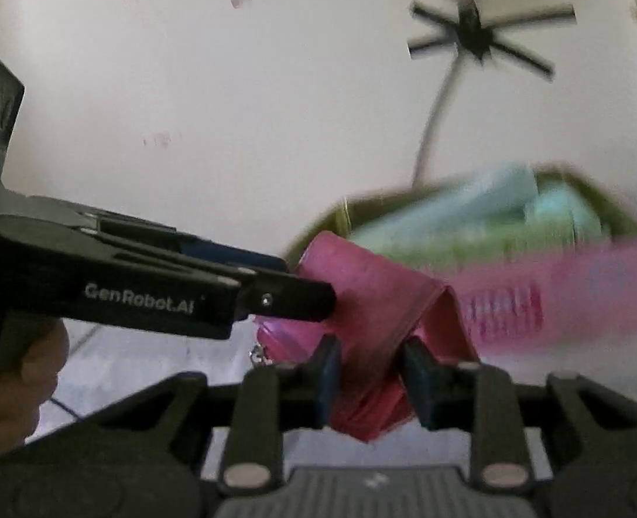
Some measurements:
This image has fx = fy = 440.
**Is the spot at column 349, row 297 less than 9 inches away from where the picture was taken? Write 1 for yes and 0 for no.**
1

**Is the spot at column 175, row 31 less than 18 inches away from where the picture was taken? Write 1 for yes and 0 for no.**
0

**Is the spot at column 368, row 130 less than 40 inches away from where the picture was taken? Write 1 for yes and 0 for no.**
1

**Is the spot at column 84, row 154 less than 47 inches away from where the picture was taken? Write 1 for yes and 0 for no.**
1

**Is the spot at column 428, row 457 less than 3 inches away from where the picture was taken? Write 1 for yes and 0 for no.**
0

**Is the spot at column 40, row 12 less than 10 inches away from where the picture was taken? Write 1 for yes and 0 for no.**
0

